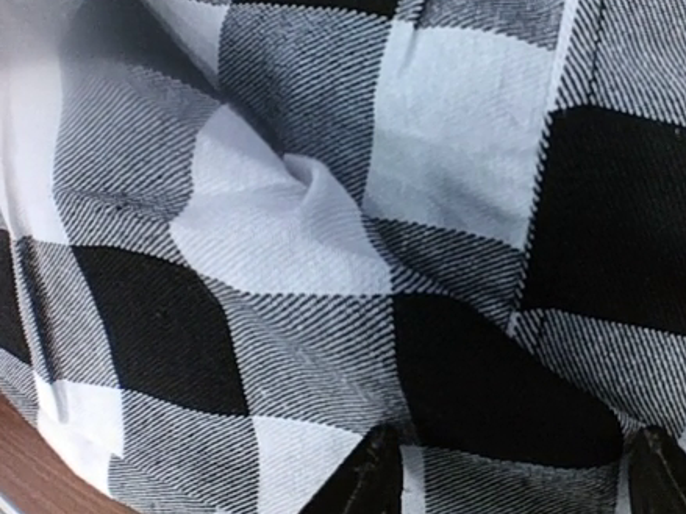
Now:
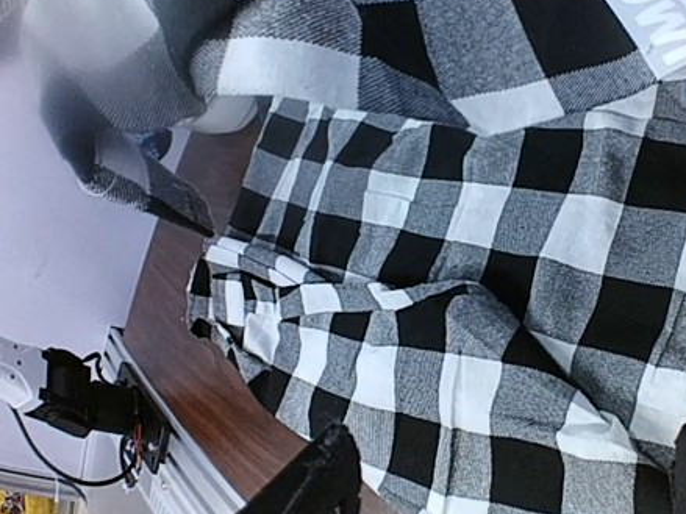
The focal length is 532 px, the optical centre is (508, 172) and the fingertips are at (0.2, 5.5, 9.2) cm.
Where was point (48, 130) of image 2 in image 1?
out of view
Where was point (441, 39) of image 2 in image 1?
out of view
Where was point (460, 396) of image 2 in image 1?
[16, 162]
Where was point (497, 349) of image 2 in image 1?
[54, 32]
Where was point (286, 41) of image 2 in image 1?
out of view
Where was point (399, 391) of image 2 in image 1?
out of view
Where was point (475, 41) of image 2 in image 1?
out of view
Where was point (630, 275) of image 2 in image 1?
out of view
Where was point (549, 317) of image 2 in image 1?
out of view
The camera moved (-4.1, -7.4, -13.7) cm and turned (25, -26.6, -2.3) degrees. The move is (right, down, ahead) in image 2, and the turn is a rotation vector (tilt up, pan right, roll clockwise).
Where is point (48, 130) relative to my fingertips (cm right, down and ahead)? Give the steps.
Same point in image 1: out of view, so can't triangulate
Depth by eye ≈ 9.0 cm
Right of the camera ≈ -10.7 cm
Down from the camera ≈ -1.0 cm
From the fingertips = (right, down, depth) - fingertips = (-10.7, -1.0, 9.0) - (0.2, 5.5, 9.2) = (-10.9, -6.5, -0.2) cm
If I closed now, would that point be between the fingertips? no
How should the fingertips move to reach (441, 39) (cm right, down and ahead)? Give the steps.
Same point in image 1: out of view, so can't triangulate
Depth by eye ≈ 16.6 cm
Right of the camera ≈ -2.1 cm
Down from the camera ≈ -4.3 cm
From the fingertips = (right, down, depth) - fingertips = (-2.1, -4.3, 16.6) - (0.2, 5.5, 9.2) = (-2.3, -9.8, 7.4) cm
If I closed now, would that point be between the fingertips? no
